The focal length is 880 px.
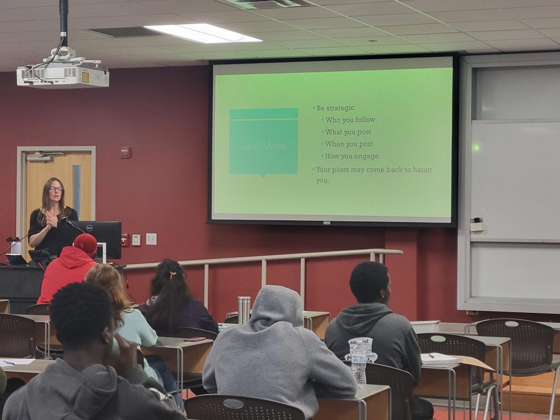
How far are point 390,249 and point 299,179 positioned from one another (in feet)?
3.90

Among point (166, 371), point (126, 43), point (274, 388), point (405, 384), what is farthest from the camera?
point (126, 43)

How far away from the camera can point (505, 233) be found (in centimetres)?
865

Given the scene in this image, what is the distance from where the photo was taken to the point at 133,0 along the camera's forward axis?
639 cm

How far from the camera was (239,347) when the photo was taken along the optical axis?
3.22 meters

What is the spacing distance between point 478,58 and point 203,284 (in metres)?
3.64

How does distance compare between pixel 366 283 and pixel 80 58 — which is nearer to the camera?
pixel 366 283

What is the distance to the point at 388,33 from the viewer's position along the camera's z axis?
763 centimetres

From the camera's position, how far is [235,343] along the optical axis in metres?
3.24

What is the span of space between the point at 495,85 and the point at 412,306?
7.71 feet

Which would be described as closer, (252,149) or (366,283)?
(366,283)

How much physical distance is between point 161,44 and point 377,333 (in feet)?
16.6

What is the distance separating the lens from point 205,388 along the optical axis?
11.3 feet

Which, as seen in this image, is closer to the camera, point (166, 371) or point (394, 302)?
point (166, 371)

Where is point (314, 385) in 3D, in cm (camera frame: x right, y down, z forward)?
(13, 65, 329)

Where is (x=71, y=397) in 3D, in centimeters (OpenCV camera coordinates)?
(-50, 45, 211)

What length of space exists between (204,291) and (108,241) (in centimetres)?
190

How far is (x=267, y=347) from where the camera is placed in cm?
314

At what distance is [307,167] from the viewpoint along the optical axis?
8975 millimetres

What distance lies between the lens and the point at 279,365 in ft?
10.2

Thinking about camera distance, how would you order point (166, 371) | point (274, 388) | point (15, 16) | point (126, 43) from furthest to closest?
point (126, 43), point (15, 16), point (166, 371), point (274, 388)

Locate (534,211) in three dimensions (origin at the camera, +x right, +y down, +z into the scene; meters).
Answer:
(2.45, 0.02, 8.54)

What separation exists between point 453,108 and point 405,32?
1.19 m
